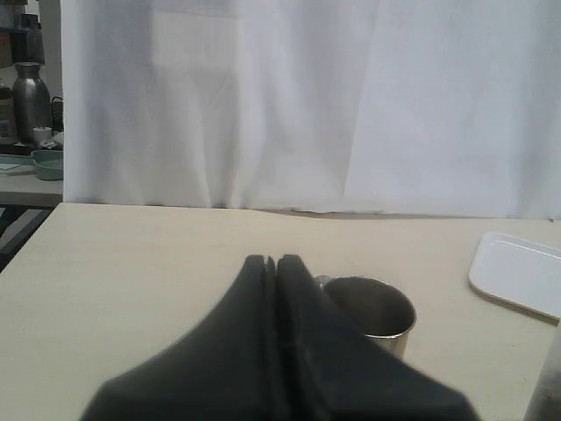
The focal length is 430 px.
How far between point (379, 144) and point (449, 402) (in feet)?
2.133

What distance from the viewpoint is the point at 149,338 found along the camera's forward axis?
41.7 centimetres

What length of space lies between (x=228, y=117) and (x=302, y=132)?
0.378ft

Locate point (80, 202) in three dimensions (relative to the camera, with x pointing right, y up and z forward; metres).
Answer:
(-0.305, -0.018, 0.668)

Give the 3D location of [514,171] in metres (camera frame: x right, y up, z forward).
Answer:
(0.398, 0.032, 0.734)

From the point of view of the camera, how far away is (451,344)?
44.6 centimetres

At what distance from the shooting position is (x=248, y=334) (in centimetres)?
7.5

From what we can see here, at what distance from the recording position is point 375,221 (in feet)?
2.317

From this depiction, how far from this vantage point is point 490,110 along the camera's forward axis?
69.0 centimetres

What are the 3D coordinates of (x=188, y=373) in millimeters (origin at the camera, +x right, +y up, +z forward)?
(-12, -25, 60)

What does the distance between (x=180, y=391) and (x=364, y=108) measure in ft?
2.097

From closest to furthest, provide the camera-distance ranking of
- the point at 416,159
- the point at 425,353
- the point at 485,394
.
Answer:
the point at 485,394, the point at 425,353, the point at 416,159

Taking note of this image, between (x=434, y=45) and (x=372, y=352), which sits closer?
(x=372, y=352)

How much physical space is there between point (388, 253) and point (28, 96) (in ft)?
2.670

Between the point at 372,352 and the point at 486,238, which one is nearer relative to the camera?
the point at 372,352

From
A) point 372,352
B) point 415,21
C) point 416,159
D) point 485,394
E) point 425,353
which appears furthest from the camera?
point 416,159

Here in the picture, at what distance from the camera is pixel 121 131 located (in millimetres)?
638

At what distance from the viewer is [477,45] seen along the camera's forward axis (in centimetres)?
65.1

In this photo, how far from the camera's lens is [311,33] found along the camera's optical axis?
0.613 metres

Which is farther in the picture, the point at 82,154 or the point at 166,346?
the point at 82,154

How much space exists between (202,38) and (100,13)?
13.5cm

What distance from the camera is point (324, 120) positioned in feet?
2.155

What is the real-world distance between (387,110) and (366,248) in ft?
0.706
